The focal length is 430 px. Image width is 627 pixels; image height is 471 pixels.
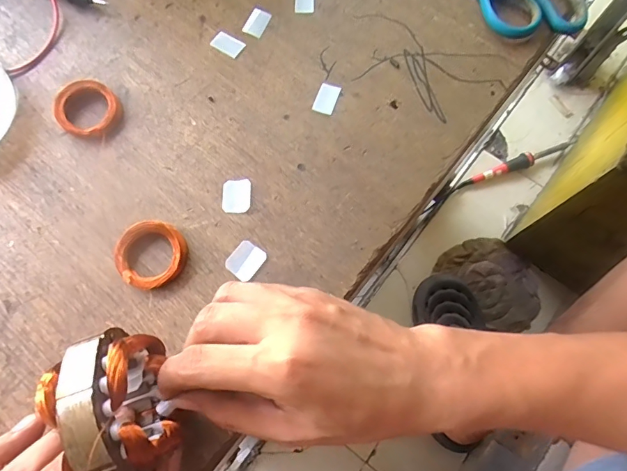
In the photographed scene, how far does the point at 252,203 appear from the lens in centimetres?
30.3

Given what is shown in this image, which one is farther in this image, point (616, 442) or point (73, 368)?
point (616, 442)

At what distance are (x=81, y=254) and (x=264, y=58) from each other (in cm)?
20.0

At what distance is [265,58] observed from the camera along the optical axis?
33.8 cm

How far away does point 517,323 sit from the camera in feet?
2.496

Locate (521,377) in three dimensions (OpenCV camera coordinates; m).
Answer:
(0.115, 0.079, 0.237)

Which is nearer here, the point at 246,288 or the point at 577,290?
the point at 246,288

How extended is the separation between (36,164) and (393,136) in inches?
10.31

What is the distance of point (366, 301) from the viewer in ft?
2.581

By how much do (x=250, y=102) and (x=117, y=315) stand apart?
0.590ft

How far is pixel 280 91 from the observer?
1.081 feet

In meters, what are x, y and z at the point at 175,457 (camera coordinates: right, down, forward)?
(-0.074, 0.119, 0.229)

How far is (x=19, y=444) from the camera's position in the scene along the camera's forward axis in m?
0.221

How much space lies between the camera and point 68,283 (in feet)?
0.940

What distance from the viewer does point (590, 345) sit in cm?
26.0

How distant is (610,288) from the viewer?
0.440 meters

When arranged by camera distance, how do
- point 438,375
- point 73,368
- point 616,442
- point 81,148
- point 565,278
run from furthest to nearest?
1. point 565,278
2. point 81,148
3. point 616,442
4. point 438,375
5. point 73,368

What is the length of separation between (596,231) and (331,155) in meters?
0.481

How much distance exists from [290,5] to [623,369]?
347 mm

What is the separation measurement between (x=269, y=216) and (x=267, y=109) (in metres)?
0.086

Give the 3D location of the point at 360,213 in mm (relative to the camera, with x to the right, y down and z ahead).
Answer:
(33, -15, 301)

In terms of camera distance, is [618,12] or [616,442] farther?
[618,12]

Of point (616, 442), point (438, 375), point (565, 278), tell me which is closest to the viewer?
point (438, 375)
